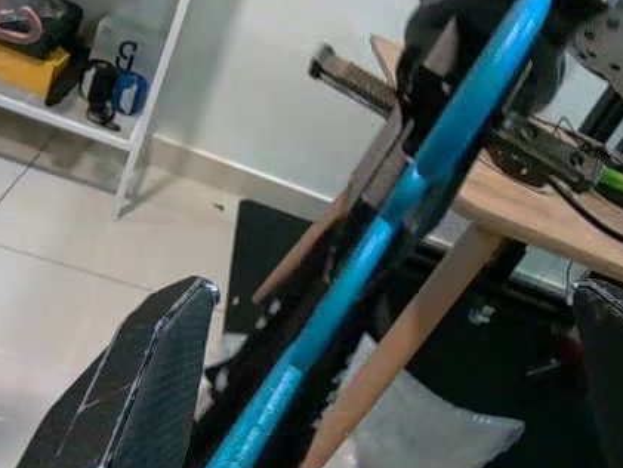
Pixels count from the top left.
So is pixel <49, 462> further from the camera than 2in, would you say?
yes
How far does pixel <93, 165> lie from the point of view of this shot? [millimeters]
The depth is 1444mm.
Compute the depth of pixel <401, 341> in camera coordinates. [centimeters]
I'd estimate 85.2cm.
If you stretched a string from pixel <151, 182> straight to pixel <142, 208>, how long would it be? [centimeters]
Looks like 12.1cm.
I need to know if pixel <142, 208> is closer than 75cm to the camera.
no
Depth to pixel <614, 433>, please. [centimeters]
Roughly 8.6cm from the viewpoint.
